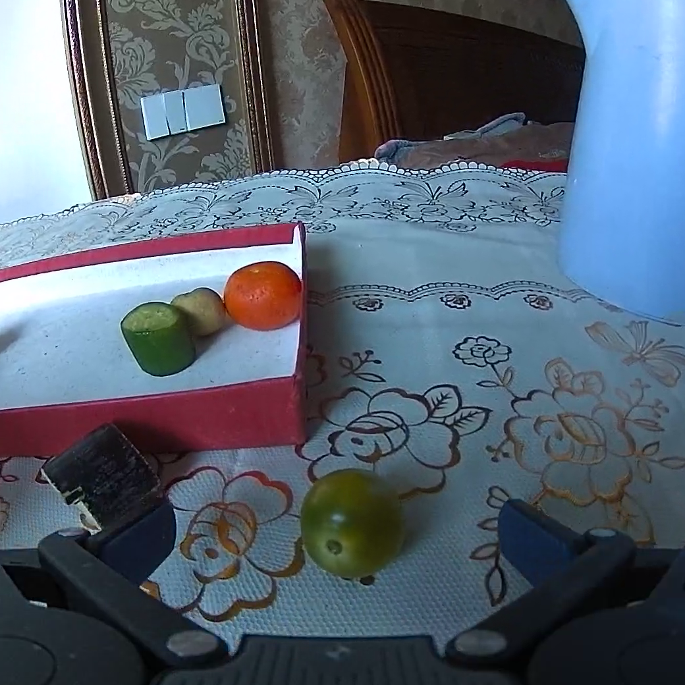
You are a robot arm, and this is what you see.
After releasing the green round fruit at 352,523, which way in the camera image should the wrist move to get to the pale blue kettle, right or left? Right.
For someone facing the camera, would it be right to tell them the pale blue kettle is on their right compared to the green round fruit at 352,523? No.
Which is nearer to bumping into the top border of the picture: the pale blue kettle or the green round fruit at 352,523? The pale blue kettle.
With +z pointing forward from the camera, does the green round fruit at 352,523 have the lesser z coordinate compared with the pale blue kettle? Yes.
Would a stick that only spans the distance from the camera to the green round fruit at 352,523 be long enough to touch the pale blue kettle from the camera? No.
